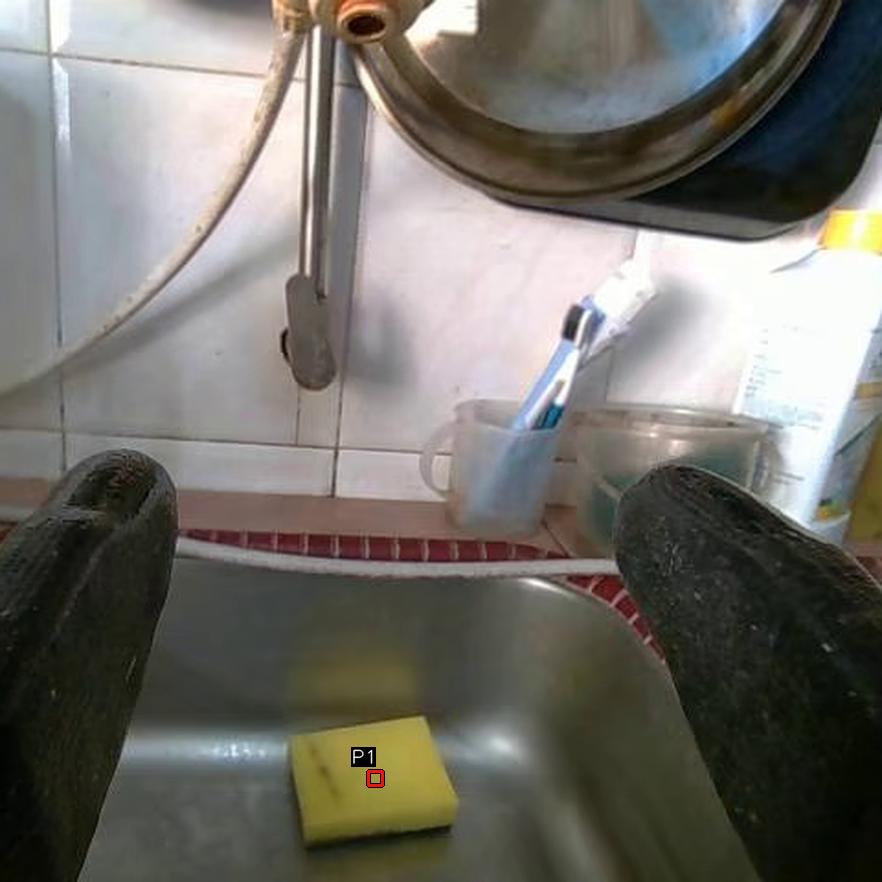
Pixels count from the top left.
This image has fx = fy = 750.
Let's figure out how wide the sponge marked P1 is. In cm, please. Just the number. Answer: 9.4
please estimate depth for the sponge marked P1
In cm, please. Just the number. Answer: 45.4
